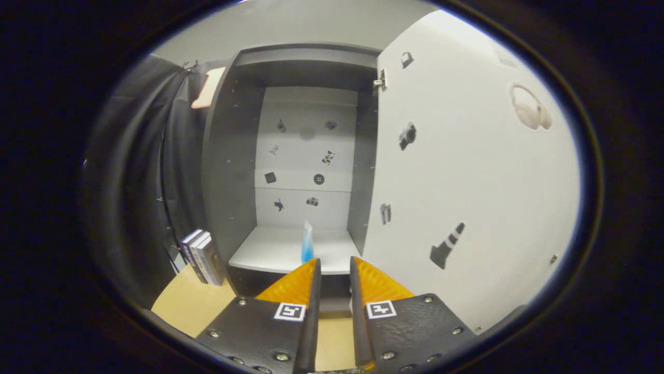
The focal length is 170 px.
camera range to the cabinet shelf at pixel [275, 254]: 39.8 centimetres.
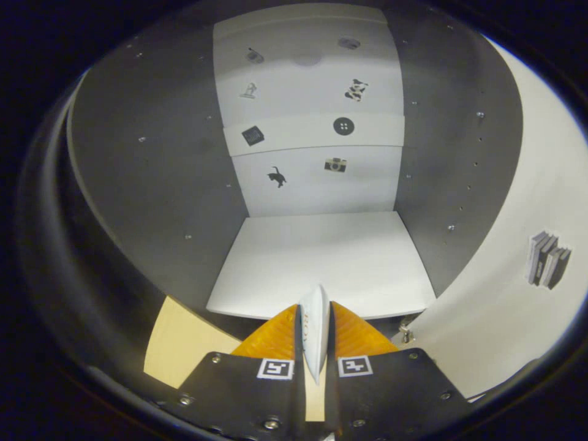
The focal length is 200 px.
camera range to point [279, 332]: 9.5 centimetres.
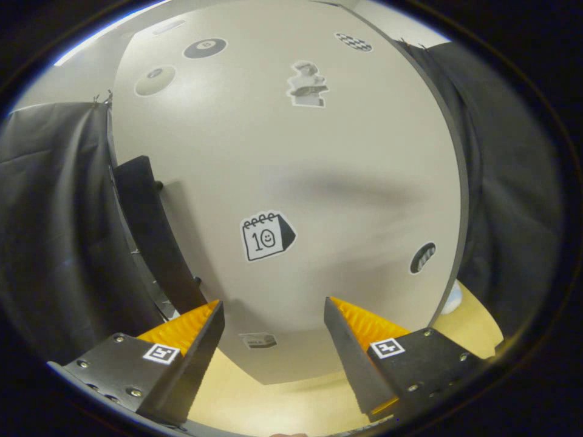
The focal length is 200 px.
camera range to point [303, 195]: 15.1 centimetres.
